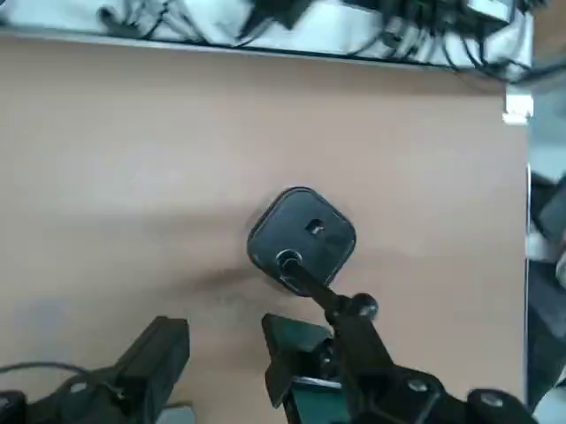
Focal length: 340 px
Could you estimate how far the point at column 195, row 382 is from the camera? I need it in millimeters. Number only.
431
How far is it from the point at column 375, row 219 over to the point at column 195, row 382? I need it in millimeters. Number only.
323
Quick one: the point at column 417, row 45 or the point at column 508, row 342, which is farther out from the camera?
point at column 508, row 342
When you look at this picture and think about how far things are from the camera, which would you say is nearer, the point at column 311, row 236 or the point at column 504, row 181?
point at column 311, row 236
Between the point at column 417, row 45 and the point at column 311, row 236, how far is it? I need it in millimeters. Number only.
311
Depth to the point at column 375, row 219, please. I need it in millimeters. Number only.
489
